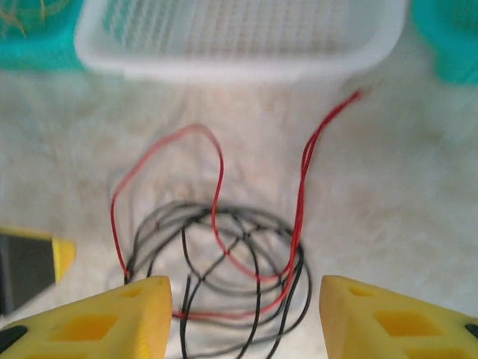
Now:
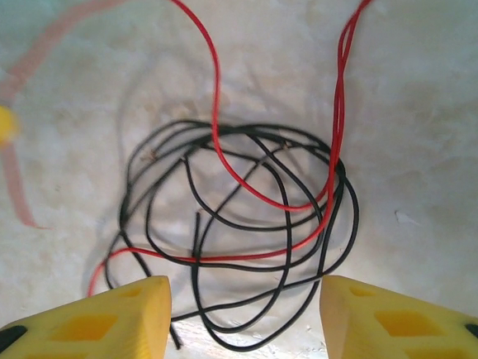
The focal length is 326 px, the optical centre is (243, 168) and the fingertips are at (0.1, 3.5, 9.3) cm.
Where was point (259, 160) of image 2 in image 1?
[239, 236]
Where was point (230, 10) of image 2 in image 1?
[225, 113]
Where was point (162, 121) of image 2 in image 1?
[165, 198]
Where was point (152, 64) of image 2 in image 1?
[161, 150]
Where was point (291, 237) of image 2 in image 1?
[259, 302]
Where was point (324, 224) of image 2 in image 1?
[285, 293]
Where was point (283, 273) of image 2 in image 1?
[251, 331]
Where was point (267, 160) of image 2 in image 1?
[245, 237]
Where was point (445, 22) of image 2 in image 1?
[382, 142]
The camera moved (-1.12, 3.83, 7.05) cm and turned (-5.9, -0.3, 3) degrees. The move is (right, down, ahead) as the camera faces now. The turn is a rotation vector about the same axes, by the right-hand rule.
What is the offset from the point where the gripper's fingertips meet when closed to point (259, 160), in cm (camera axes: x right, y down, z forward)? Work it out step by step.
Match in image 1: (239, 236)
Lens distortion: small
Without the rotation = (239, 236) rotated by (5.9, 0.3, -3) degrees = (243, 202)
Parallax in y = 202 - 160 = 42 px
Pixels from centre = 202 - 168 = 34 px
Depth = (focal length · move down - pixels from centre · move ahead) / parallax = (326 · 3.83 - 34 · 7.05) / 42 = (1248.58 - 239.7) / 42 = 1008.88 / 42 = 24.0 cm
Right of the camera = (x - centre x) · depth / focal length = (259 - 243) · 24.0 / 326 = 1.2 cm
Down from the camera = (y - centre y) · depth / focal length = (160 - 168) · 24.0 / 326 = -0.6 cm
From the fingertips = (right, down, depth) - fingertips = (1.2, -0.6, 24.0) - (0.1, 3.5, 9.3) = (1.1, -4.1, 14.7) cm
Is that point where the fingertips would close? no
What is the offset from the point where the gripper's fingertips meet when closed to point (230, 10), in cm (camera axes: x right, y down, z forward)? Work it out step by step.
Match in image 1: (225, 113)
Lens distortion: small
Without the rotation = (225, 113) rotated by (5.9, 0.3, -3) degrees = (223, 79)
Parallax in y = 79 - 10 = 69 px
Pixels from centre = 79 - 168 = -89 px
Depth = (focal length · move down - pixels from centre · move ahead) / parallax = (326 · 3.83 - (-89) · 7.05) / 69 = (1248.58 - (-627.45)) / 69 = 1876.03 / 69 = 27.2 cm
Right of the camera = (x - centre x) · depth / focal length = (230 - 243) · 27.2 / 326 = -1.1 cm
Down from the camera = (y - centre y) · depth / focal length = (10 - 168) · 27.2 / 326 = -13.2 cm
From the fingertips = (right, down, depth) - fingertips = (-1.1, -13.2, 27.2) - (0.1, 3.5, 9.3) = (-1.2, -16.7, 17.9) cm
Is that point where the fingertips would close? no
